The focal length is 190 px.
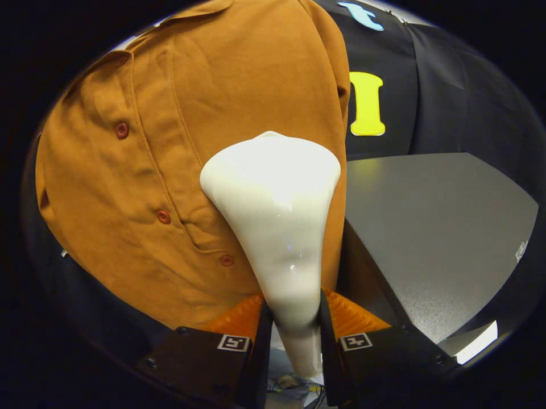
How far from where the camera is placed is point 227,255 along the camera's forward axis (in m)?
0.17

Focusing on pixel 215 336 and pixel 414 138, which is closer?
pixel 215 336

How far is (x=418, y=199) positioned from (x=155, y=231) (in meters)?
0.30

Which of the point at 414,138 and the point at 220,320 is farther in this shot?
the point at 414,138

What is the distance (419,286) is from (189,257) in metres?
0.21

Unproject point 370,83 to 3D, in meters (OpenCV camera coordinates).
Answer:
(0.347, -0.542, 0.490)

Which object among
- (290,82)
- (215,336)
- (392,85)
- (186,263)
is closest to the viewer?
(215,336)

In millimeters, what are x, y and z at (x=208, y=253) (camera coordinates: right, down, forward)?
(-62, 52, 164)

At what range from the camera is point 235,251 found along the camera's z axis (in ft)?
0.55

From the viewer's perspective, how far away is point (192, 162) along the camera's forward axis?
131mm

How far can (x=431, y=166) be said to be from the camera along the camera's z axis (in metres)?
0.25

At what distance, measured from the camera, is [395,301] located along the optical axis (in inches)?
3.87

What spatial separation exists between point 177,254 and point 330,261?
0.542 feet

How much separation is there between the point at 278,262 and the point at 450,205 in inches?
9.30

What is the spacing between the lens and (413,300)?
0.293 feet

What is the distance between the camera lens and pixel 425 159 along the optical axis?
27.4 cm

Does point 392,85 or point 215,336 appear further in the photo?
point 392,85

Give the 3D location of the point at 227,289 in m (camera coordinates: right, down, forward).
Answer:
(-0.055, 0.111, 0.189)

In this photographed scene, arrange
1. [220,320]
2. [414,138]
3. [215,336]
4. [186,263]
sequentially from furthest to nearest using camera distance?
1. [414,138]
2. [186,263]
3. [220,320]
4. [215,336]

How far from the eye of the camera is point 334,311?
0.10 metres

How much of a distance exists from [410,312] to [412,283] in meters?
0.03

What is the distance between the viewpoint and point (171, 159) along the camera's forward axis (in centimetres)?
12.7

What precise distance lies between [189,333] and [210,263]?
0.11 m
